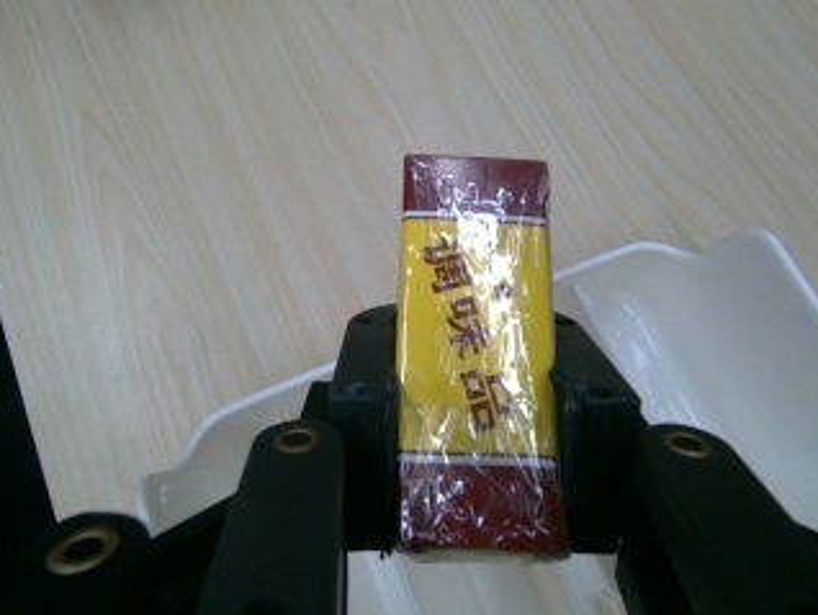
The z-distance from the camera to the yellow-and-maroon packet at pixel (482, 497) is 7.7 centimetres.
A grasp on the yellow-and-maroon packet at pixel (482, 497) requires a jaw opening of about 2.3 centimetres.
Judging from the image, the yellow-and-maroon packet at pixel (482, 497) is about 6.1 centimetres long.
